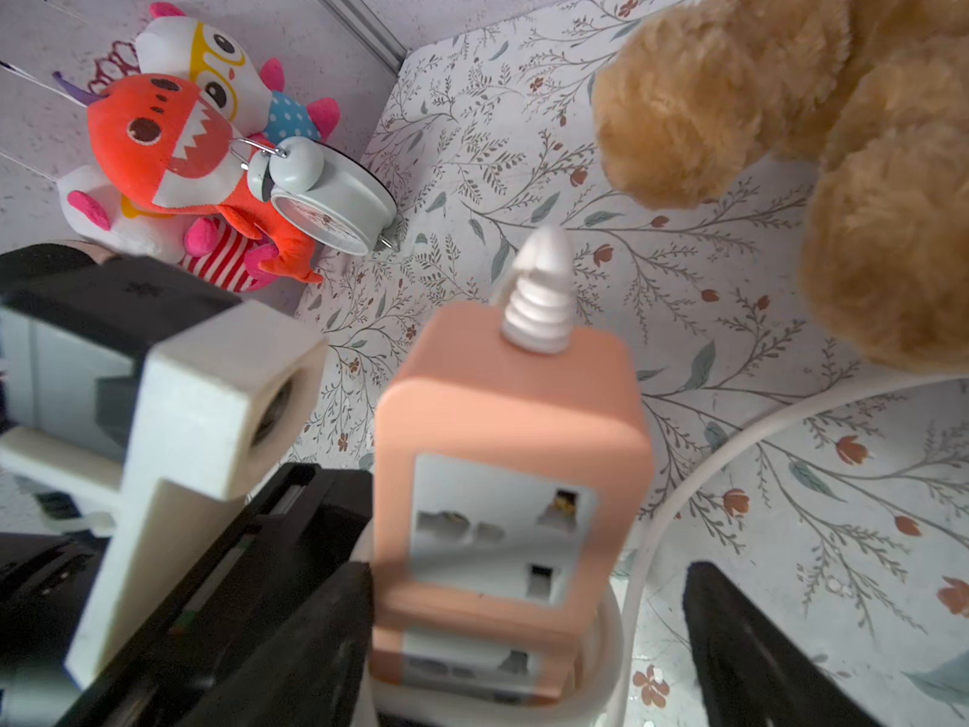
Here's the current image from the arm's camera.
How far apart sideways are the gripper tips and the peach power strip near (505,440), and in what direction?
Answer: Best guess: 0.4 cm left.
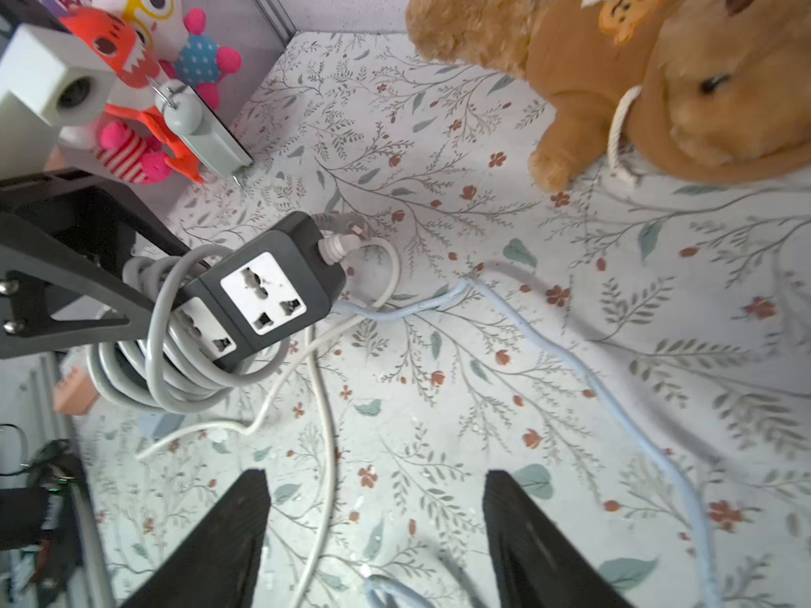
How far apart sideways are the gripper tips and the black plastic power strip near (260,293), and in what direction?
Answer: Best guess: 6.0 cm left.
